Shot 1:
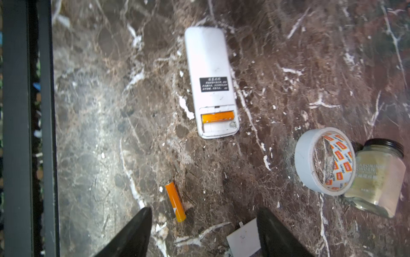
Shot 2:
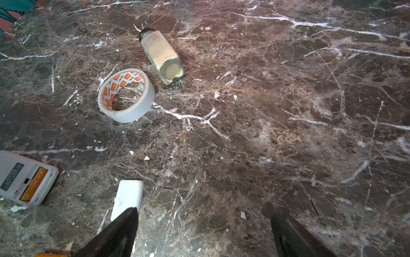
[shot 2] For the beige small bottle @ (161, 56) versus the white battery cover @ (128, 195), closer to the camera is the white battery cover.
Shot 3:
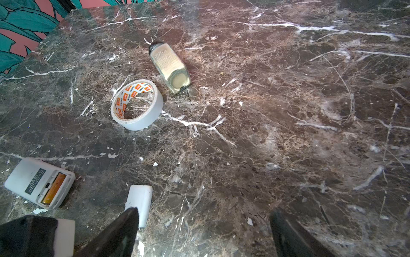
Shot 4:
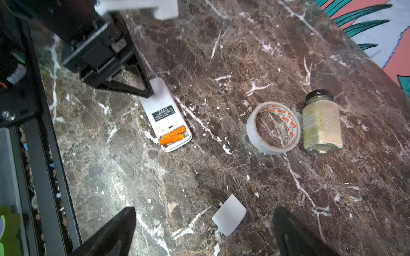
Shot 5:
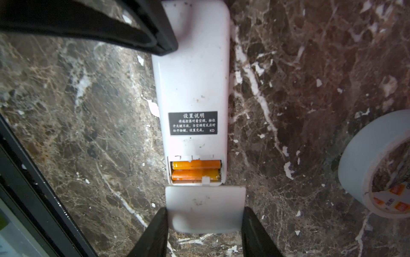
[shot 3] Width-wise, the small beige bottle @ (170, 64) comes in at 43 millimetres.
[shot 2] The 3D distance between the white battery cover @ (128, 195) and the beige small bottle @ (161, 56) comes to 199 millimetres.
